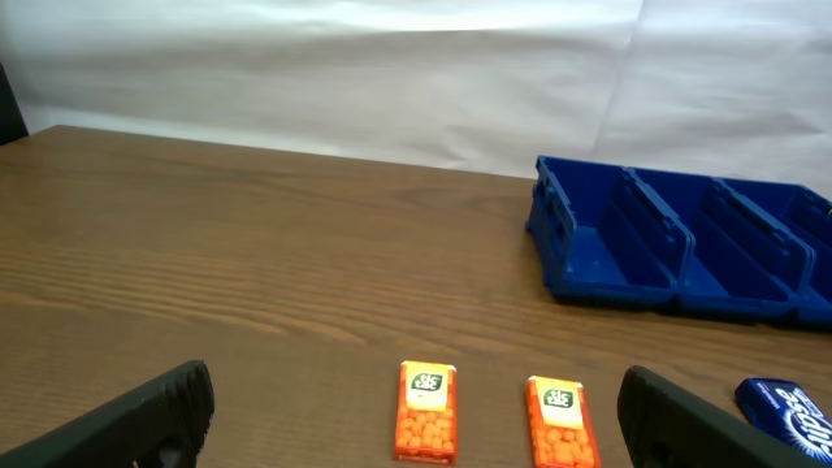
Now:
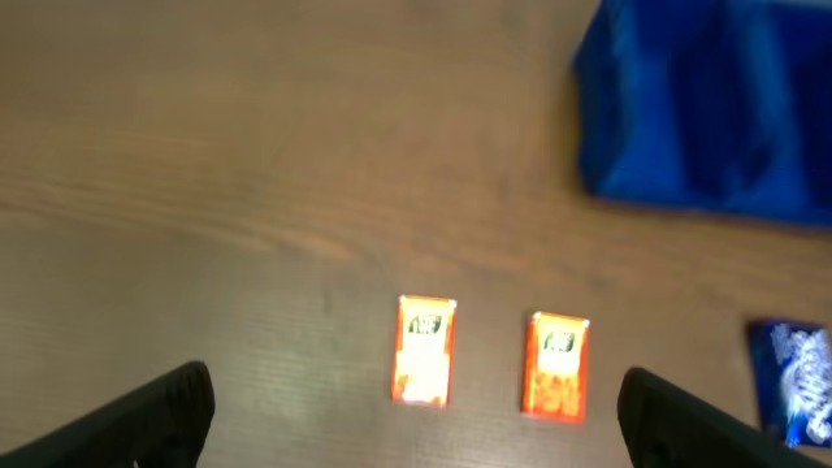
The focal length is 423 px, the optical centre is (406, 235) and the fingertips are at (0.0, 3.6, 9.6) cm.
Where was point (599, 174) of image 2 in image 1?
[558, 272]
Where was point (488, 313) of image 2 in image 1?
[487, 384]
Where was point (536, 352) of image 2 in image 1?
[538, 408]
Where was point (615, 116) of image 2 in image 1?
[560, 230]
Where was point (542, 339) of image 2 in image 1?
[541, 396]
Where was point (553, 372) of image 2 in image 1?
[558, 425]
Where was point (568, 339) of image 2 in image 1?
[567, 397]
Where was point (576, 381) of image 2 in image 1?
[584, 436]
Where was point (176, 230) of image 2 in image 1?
[200, 319]
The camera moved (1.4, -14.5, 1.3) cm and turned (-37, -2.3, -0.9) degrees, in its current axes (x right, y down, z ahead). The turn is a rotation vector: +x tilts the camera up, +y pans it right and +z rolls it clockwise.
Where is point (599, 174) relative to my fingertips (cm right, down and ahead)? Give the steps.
Same point in image 1: (558, 272)
Lens distortion: small
With the camera's turn undone = (558, 272) rotated by (37, 2.3, 0.9) degrees = (608, -28)
Shift in y = -28 − 174 = -202 px
Pixels from centre = -28 − 235 = -263 px
Depth = (focal length × move down − pixels from centre × move ahead) / shift = (423 × (-14.5) − (-263) × 1.3) / (-202) = (-6133.5 − (-341.9)) / (-202) = -5791.6 / (-202) = 28.7 cm
Right of the camera = (x − centre x) × depth / focal length = (599 − 406) × 28.7 / 423 = 13.1 cm
Down from the camera = (y − centre y) × depth / focal length = (174 − 235) × 28.7 / 423 = -4.1 cm
Offset = (right, down, depth) − fingertips = (13.1, -4.1, 28.7) − (0.0, 3.6, 9.6) = (13.1, -7.7, 19.1) cm
If I closed now, would that point be between the fingertips? no
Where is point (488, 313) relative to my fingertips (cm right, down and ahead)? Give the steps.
Same point in image 1: (487, 384)
Lens distortion: small
With the camera's turn undone = (487, 384) rotated by (37, 2.3, 0.9) degrees = (504, 102)
Shift in y = 102 − 313 = -211 px
Pixels from centre = 102 − 235 = -133 px
Depth = (focal length × move down − pixels from centre × move ahead) / shift = (423 × (-14.5) − (-133) × 1.3) / (-211) = (-6133.5 − (-172.9)) / (-211) = -5960.6 / (-211) = 28.2 cm
Right of the camera = (x − centre x) × depth / focal length = (488 − 406) × 28.2 / 423 = 5.5 cm
Down from the camera = (y − centre y) × depth / focal length = (313 − 235) × 28.2 / 423 = 5.2 cm
Offset = (right, down, depth) − fingertips = (5.5, 5.2, 28.2) − (0.0, 3.6, 9.6) = (5.5, 1.6, 18.6) cm
If I closed now, would that point be between the fingertips? no
